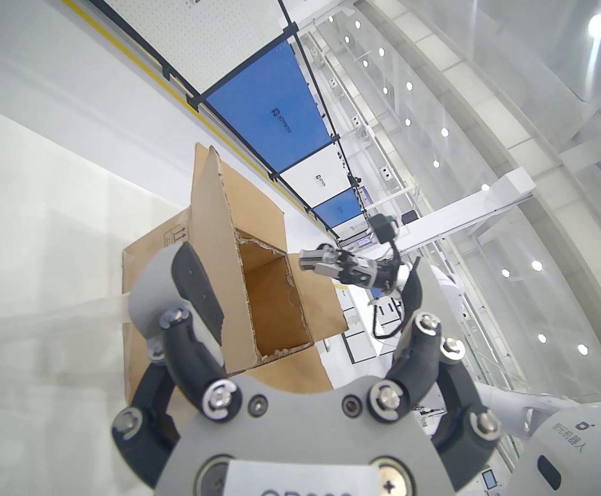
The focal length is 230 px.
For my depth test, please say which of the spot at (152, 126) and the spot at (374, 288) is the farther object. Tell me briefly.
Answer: The spot at (152, 126) is the more distant one.
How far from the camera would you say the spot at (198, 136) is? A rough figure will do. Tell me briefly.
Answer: I'd estimate 1.9 m.
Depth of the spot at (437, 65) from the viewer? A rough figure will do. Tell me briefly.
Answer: Looks like 4.5 m.
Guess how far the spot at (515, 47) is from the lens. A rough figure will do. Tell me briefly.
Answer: 3.3 m from the camera.
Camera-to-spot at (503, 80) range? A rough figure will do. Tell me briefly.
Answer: 3.8 m, roughly.
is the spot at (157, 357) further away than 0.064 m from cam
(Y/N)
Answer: Y
